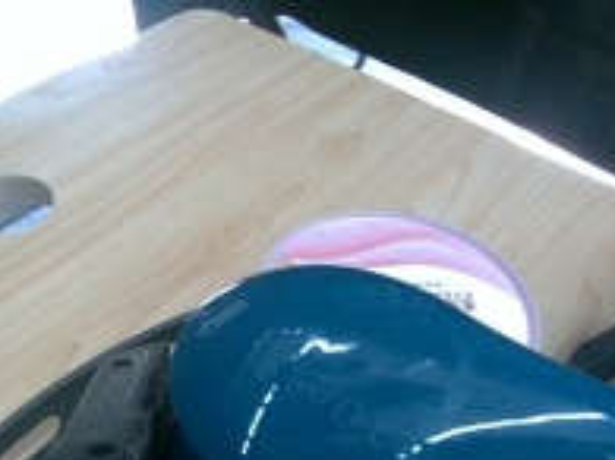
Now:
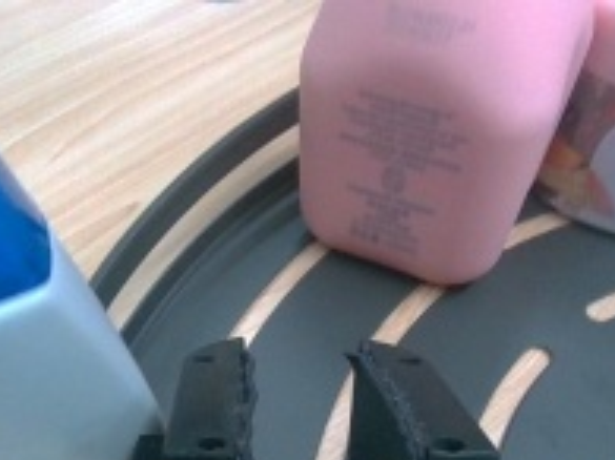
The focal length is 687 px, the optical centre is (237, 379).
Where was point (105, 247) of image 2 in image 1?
out of view
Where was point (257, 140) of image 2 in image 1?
out of view
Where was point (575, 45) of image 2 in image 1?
hidden
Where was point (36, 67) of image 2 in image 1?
out of view
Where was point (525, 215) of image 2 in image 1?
out of view
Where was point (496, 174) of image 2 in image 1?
out of view
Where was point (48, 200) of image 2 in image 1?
out of view
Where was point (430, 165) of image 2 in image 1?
out of view
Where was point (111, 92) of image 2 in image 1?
out of view
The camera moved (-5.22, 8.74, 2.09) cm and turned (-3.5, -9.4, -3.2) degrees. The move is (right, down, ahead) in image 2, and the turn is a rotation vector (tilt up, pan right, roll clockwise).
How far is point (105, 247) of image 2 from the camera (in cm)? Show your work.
In image 1: out of view, so can't triangulate
Estimated depth ≈ 24.8 cm
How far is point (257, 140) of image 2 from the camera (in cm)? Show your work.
In image 1: out of view, so can't triangulate
Estimated depth ≈ 22.5 cm
